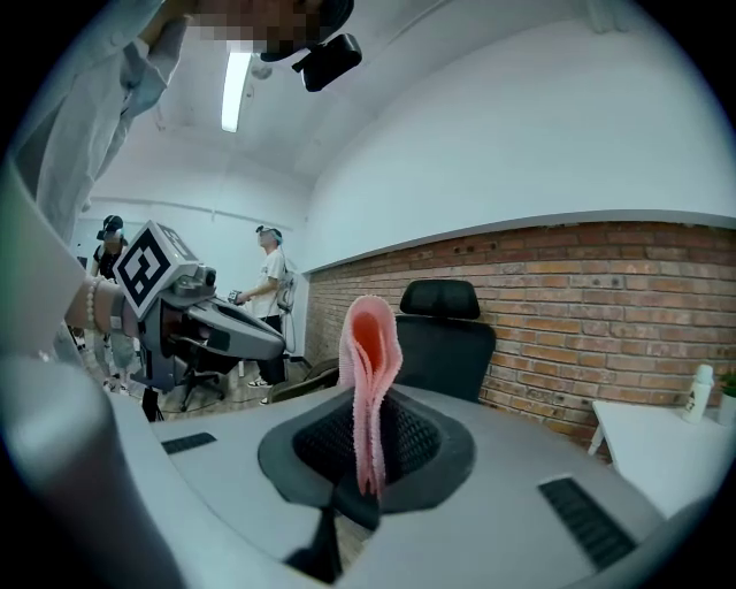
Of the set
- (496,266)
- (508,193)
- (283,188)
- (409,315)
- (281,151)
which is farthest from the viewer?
(283,188)

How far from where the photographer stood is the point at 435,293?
2.608ft

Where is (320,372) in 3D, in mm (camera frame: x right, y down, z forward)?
(-416, 625, 1282)

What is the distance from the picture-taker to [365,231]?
1.35m

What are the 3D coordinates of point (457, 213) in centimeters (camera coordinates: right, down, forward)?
(41.0, -39.0, 75.2)

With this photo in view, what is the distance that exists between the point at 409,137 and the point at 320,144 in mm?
1671

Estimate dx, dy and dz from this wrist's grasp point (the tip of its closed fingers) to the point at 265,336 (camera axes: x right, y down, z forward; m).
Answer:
(-0.103, -0.009, 0.051)

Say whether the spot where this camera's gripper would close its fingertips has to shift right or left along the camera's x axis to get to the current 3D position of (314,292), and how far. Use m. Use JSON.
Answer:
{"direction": "left", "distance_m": 0.854}

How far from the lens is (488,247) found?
2.505 feet

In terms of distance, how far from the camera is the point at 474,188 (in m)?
0.68

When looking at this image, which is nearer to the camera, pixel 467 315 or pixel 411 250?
pixel 467 315

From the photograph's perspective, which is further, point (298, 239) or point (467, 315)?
point (298, 239)

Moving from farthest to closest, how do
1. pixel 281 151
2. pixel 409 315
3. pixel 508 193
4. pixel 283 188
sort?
pixel 283 188 → pixel 281 151 → pixel 409 315 → pixel 508 193

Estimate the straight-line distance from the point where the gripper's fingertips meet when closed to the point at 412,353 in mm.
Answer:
802

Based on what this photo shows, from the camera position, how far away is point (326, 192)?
2196 millimetres

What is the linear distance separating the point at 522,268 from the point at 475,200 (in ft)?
1.24

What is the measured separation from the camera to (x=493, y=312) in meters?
0.72

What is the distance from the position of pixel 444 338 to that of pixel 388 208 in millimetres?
926

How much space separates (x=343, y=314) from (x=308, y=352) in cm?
117.6

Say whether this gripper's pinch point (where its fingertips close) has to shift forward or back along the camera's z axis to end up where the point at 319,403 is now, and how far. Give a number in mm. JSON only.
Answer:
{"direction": "back", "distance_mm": 31}

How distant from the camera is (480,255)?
0.80 metres

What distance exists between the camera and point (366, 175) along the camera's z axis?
1.43 m

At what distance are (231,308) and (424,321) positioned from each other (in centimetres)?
84.2

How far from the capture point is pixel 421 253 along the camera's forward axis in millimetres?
1092

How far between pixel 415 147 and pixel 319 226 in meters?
1.63

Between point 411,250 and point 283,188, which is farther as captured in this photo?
point 283,188

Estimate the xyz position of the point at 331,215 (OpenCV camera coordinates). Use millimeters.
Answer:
(-481, -920, 1917)
